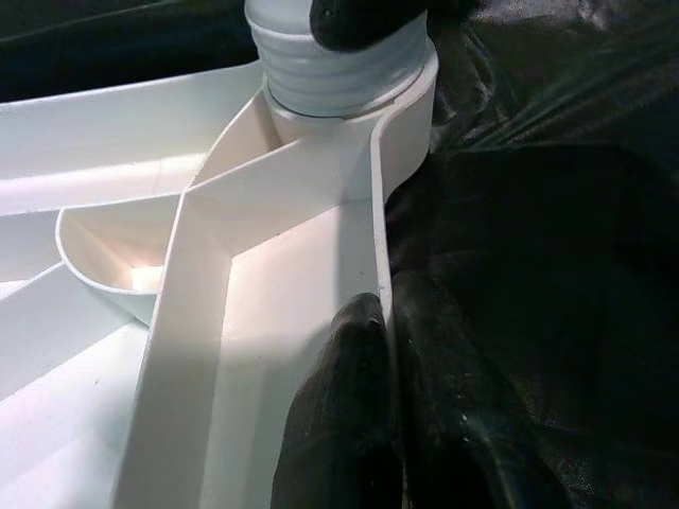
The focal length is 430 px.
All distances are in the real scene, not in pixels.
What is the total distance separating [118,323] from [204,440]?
0.066 metres

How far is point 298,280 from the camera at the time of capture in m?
0.147

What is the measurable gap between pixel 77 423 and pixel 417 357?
130 mm

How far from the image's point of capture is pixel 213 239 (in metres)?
0.155

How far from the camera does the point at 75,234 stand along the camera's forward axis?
5.95 inches

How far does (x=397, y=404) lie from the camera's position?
2.57 inches

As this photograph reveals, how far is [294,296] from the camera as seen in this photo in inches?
5.67

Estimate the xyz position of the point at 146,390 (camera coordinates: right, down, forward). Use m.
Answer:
(-0.046, 0.032, 0.102)

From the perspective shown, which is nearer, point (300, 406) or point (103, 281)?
point (300, 406)

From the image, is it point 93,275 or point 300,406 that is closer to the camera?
point 300,406

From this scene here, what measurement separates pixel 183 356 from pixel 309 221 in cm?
6.6

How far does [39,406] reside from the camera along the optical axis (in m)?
0.147

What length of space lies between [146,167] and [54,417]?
0.398ft

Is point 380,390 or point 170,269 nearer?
point 380,390

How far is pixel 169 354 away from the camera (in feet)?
0.375

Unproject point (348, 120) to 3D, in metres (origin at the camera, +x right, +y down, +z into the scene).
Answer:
(0.002, -0.042, 0.136)

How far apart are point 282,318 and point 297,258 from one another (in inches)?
0.94

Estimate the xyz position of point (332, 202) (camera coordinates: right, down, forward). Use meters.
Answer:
(-0.004, -0.019, 0.158)

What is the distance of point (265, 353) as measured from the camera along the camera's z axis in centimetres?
13.3

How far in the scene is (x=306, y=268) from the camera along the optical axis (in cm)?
14.9
